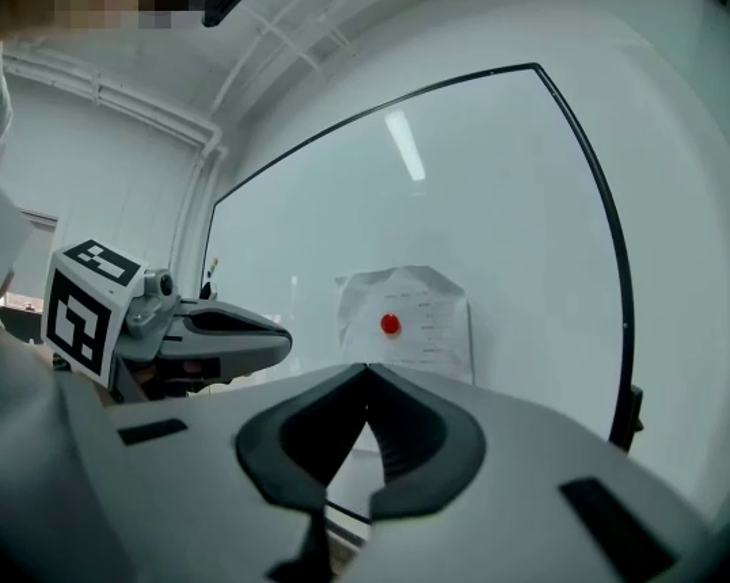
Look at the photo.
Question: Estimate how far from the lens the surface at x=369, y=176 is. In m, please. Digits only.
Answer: 0.342

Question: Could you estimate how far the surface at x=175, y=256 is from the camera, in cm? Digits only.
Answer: 137.7

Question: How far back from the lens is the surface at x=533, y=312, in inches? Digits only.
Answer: 8.4

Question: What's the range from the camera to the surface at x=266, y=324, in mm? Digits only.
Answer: 175

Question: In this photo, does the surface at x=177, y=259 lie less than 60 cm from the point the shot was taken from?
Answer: nope

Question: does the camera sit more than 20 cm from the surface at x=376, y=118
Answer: yep

